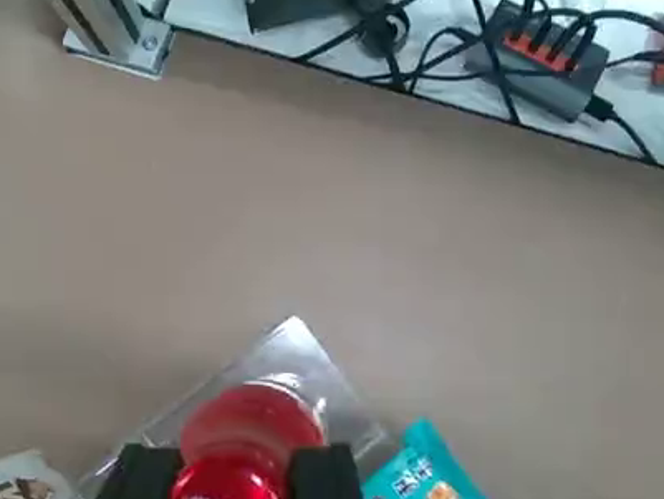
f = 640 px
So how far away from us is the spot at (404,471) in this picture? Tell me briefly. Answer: 0.338 meters.
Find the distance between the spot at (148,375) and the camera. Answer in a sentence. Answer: The camera is 0.467 meters from the spot at (148,375).
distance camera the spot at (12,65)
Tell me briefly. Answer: 0.504 meters from the camera.
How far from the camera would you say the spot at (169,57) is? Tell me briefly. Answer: Roughly 0.509 meters from the viewpoint.
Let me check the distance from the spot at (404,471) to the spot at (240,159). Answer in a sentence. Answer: It's about 0.268 meters.
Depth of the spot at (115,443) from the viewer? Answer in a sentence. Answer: I'd estimate 0.458 meters.
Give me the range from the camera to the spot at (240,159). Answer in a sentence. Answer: It's about 0.496 meters away.
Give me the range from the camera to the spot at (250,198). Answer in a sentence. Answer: The spot at (250,198) sits about 0.491 meters away.
